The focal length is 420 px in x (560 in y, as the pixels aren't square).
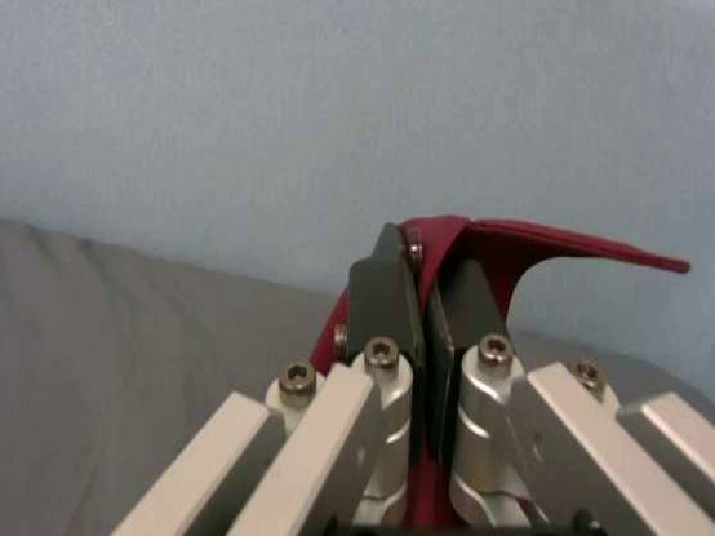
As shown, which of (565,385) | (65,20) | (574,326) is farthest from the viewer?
(574,326)

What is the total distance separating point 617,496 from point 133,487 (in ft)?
0.98

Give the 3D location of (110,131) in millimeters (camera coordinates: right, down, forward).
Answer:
(-259, -108, 438)

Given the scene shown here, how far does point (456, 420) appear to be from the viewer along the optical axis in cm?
10.0

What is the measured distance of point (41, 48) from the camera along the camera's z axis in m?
0.40

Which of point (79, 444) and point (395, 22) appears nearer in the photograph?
point (79, 444)

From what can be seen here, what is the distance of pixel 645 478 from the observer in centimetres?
6.1

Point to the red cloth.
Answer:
(538, 243)

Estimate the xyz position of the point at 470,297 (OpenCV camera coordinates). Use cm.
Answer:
(2.9, 0.6, 10.8)

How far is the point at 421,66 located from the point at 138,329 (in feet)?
1.08

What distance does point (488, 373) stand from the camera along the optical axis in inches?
3.53

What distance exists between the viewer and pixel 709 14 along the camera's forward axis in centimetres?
41.1

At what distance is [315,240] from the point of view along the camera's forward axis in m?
0.51

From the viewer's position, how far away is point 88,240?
471 mm

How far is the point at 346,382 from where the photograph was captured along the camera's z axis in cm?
8.0

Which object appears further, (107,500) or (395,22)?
(395,22)

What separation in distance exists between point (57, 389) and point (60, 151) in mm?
229

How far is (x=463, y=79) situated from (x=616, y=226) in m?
0.26
